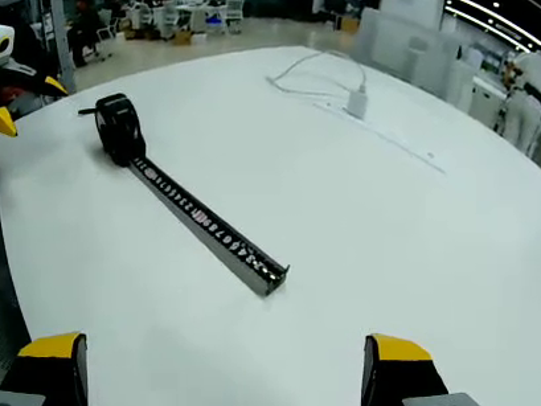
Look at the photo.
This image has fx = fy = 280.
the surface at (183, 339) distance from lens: 18.3 centimetres
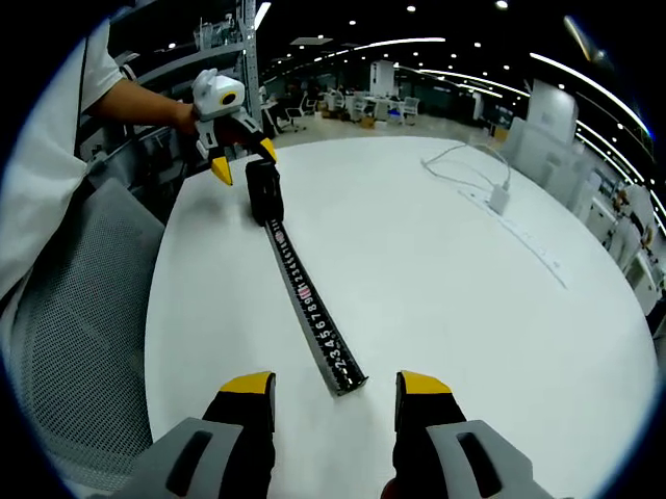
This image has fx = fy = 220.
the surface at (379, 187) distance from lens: 38.4 centimetres
